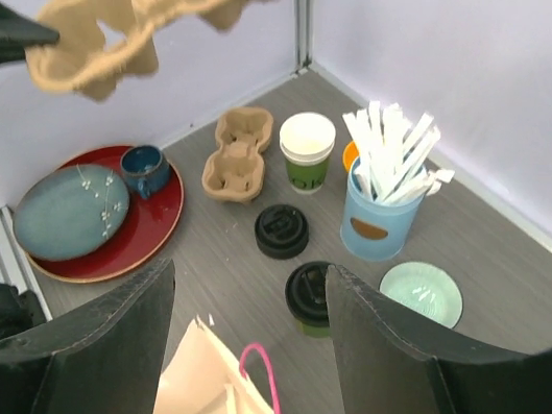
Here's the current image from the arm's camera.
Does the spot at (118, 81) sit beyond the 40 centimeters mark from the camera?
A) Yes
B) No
B)

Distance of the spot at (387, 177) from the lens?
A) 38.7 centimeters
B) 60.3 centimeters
B)

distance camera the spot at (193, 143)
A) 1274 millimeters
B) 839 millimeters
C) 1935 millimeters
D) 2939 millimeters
B)

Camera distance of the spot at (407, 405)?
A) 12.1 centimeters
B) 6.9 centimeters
B)

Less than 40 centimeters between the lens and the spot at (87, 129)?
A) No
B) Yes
A)

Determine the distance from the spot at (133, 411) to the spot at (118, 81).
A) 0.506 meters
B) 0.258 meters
B)

